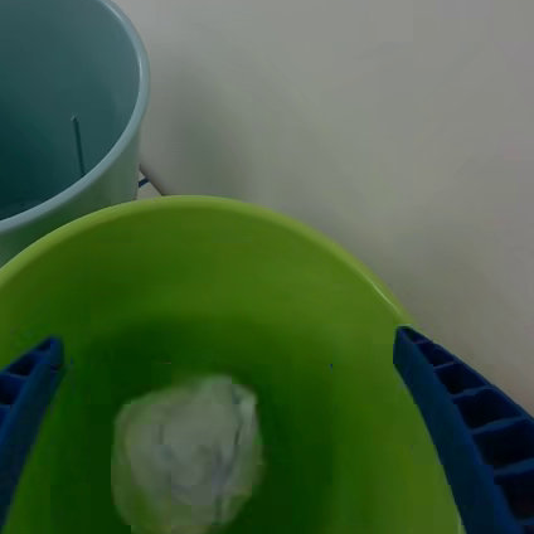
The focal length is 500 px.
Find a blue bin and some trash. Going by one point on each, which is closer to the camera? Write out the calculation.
Blue bin: at (19, 113), depth ≈ 33.8 cm
Trash: at (187, 456), depth ≈ 26.3 cm
Comparison: 26.3 < 33.8
Closer to the camera: trash
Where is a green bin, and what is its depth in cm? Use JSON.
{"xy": [345, 304], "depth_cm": 20.0}
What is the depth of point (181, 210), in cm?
19.2
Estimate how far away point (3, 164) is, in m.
0.369
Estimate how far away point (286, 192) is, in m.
0.319
